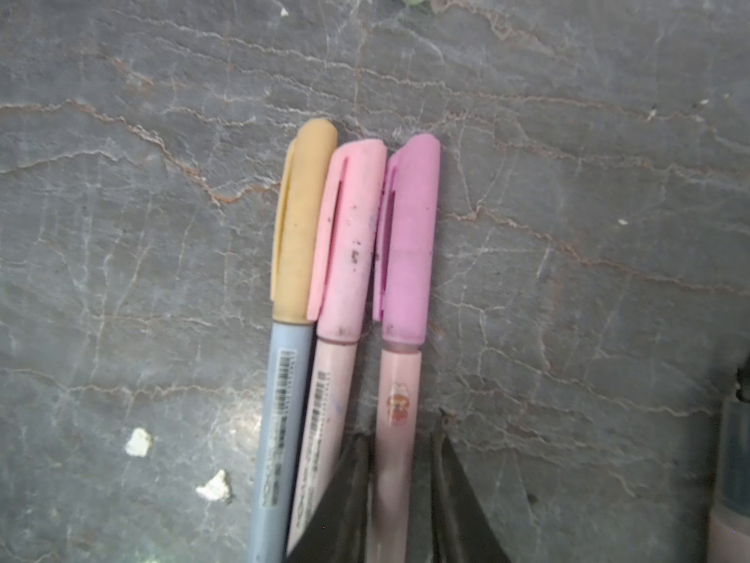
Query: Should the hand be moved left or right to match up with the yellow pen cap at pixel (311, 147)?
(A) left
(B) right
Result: A
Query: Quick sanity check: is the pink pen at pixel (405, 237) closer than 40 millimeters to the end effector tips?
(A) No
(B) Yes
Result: A
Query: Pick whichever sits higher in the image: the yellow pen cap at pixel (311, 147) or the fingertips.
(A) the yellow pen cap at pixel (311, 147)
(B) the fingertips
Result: A
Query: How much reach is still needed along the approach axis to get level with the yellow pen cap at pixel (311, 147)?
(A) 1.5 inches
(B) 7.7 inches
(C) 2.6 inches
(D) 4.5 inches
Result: A
